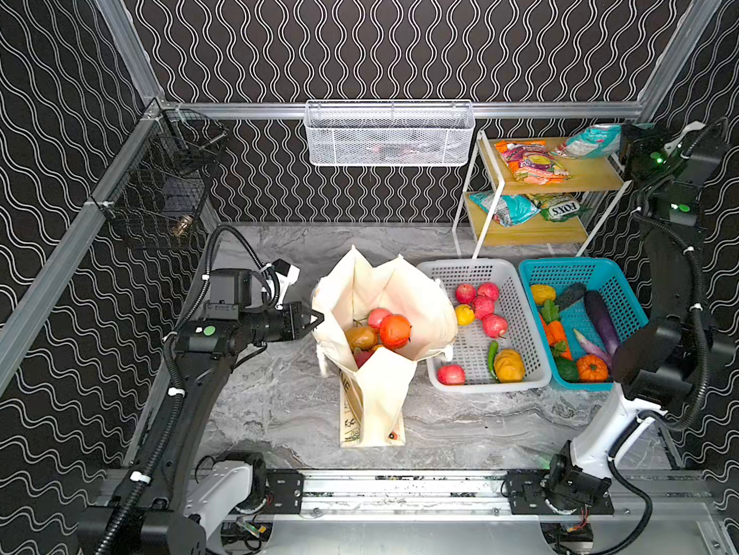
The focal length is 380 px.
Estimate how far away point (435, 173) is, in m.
1.130
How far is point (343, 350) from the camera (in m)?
0.737
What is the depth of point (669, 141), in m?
0.669
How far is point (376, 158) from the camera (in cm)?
91.7
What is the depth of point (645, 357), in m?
0.508
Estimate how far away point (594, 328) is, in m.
0.982
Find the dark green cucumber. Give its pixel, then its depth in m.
(568, 296), 1.021 m
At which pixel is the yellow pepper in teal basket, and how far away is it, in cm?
(541, 293), 100.5 cm
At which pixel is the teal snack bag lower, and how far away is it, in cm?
(506, 210), 100.7 cm
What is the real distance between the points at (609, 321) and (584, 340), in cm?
8.9
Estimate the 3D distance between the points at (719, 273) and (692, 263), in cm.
28.4
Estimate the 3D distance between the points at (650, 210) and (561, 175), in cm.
25.5
